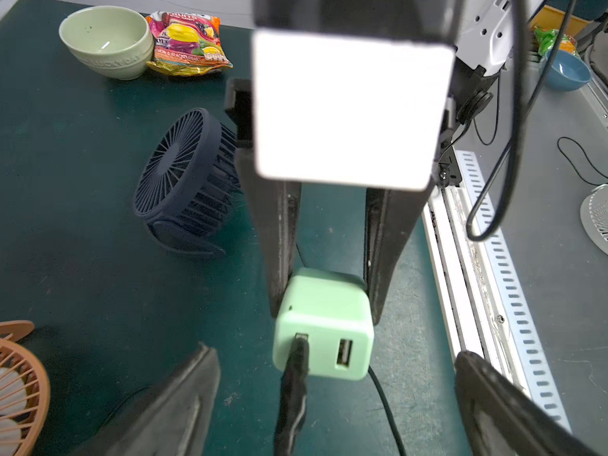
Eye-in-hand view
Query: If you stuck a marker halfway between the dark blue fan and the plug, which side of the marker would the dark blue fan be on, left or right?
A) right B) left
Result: B
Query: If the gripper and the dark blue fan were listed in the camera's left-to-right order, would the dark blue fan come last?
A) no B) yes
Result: A
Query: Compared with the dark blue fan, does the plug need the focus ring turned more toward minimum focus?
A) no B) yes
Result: B
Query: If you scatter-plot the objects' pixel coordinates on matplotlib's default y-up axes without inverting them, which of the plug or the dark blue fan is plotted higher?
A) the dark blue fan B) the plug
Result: B
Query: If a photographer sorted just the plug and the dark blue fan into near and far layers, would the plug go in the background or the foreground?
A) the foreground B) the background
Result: A
